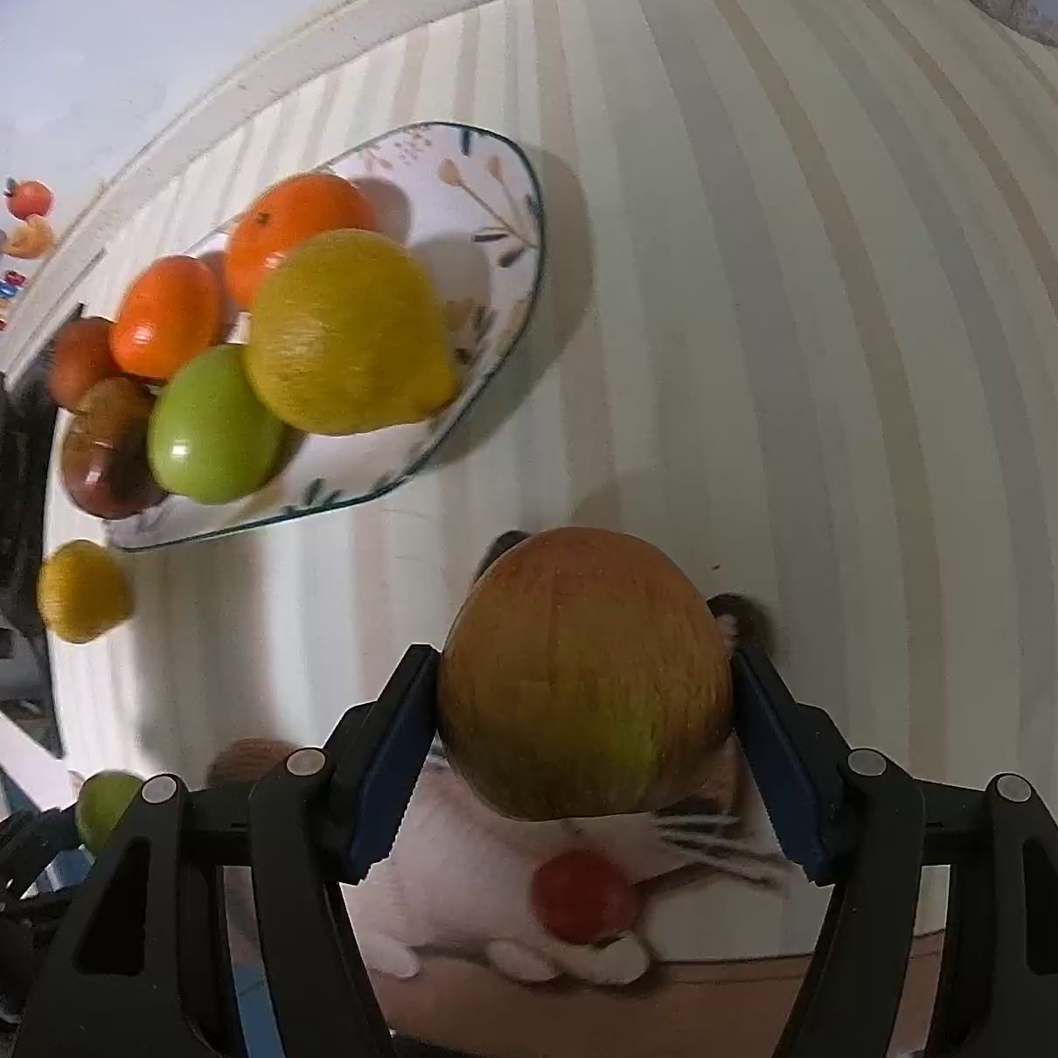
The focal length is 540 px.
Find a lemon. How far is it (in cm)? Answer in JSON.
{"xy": [347, 333], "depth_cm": 12.6}
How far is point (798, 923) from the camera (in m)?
0.128
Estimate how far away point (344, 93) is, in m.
0.233
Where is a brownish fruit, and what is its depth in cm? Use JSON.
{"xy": [585, 692], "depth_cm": 8.8}
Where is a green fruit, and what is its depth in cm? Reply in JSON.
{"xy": [216, 440], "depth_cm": 14.9}
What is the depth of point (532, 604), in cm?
9.8
